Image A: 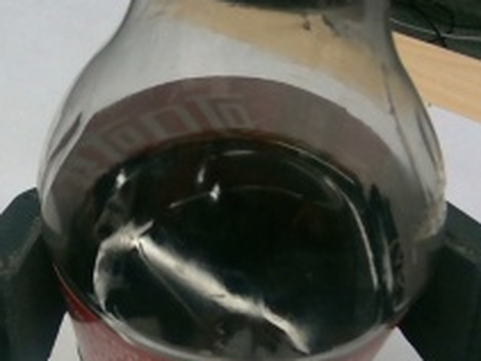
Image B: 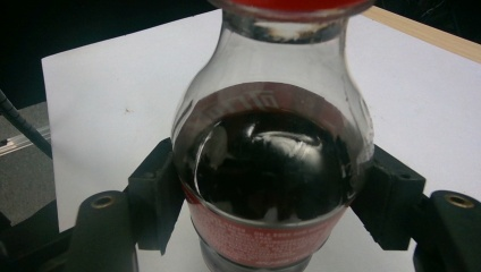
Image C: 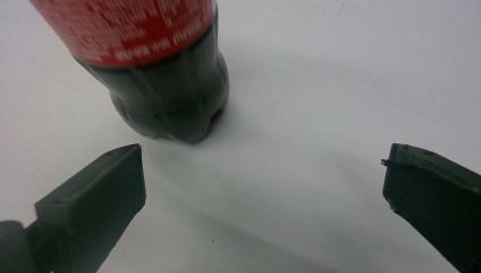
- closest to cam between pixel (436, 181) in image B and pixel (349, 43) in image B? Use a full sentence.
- Of pixel (349, 43) in image B and pixel (436, 181) in image B, the one nearer the lens is pixel (436, 181) in image B.
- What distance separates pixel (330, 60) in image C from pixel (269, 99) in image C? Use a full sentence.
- The actual distance between pixel (330, 60) in image C and pixel (269, 99) in image C is close to 6 centimetres.
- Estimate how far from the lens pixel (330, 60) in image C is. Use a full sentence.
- The camera is separated from pixel (330, 60) in image C by 18 centimetres.
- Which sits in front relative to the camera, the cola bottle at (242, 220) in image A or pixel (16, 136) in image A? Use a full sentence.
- Between the cola bottle at (242, 220) in image A and pixel (16, 136) in image A, the one that comes first in depth is the cola bottle at (242, 220) in image A.
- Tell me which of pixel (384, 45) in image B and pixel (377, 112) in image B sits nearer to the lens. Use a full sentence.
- Weighing pixel (384, 45) in image B against pixel (377, 112) in image B for camera distance, the nearer is pixel (377, 112) in image B.
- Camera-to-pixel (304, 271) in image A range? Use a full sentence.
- Pixel (304, 271) in image A appears at a camera distance of 7 centimetres.
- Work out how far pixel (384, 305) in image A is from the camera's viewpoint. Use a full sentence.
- The range from the camera to pixel (384, 305) in image A is 7 centimetres.
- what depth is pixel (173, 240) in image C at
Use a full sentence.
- Along the camera's viewing axis, pixel (173, 240) in image C is 12 centimetres out.
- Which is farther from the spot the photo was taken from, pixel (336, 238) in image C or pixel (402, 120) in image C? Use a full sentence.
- Checking pixel (336, 238) in image C against pixel (402, 120) in image C, the farther from the camera turns out to be pixel (402, 120) in image C.
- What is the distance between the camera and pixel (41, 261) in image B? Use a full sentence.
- The z-distance from the camera to pixel (41, 261) in image B is 6 centimetres.
